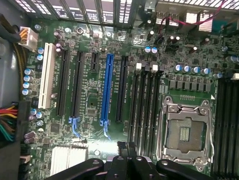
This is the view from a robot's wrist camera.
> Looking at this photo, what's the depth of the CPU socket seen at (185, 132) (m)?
0.208 metres.
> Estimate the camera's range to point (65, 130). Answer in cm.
20.3 centimetres.
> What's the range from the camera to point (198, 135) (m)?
Approximately 0.208 metres.
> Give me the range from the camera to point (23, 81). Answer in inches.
Around 7.9 inches.
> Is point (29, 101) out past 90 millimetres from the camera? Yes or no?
yes
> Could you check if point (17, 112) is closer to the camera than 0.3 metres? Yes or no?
yes
